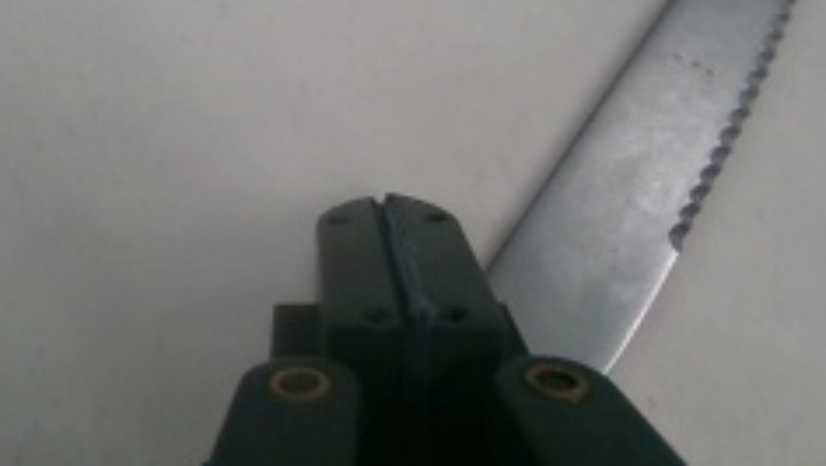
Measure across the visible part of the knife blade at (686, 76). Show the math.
Real size ≈ 1.8 cm
Edges: (638, 47), (746, 112)
Size in the image = √((746 - 638)² + (112 - 47)²) = 126 px
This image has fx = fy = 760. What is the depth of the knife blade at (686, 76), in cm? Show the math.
Depth = focal length · real size / size in the image = 760 · 1.8 / 126 = 10.9 cm
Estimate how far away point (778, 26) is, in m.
0.11
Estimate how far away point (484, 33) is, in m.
0.12
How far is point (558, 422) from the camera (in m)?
0.07
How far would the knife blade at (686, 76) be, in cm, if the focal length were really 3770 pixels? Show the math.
Depth = focal length · real size / size in the image = 3770 · 1.8 / 126 = 53.9 cm
